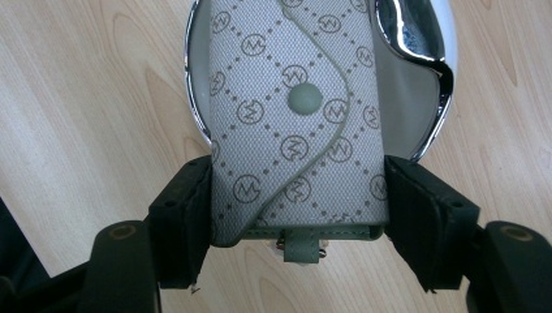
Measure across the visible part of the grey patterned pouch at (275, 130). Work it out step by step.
Real size: about 5.2 cm
Edges: (210, 132), (378, 129)
Size in the image = sqrt((378 - 210)^2 + (132 - 129)^2) = 168 px
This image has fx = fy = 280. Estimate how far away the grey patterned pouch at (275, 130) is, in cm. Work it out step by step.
Distance = focal length * real size / size in the image = 280 * 5.2 / 168 = 8.7 cm
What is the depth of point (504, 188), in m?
0.26
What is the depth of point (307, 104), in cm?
8.5
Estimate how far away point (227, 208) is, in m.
0.08
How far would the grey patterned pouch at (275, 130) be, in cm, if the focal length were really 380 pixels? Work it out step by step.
Distance = focal length * real size / size in the image = 380 * 5.2 / 168 = 11.8 cm
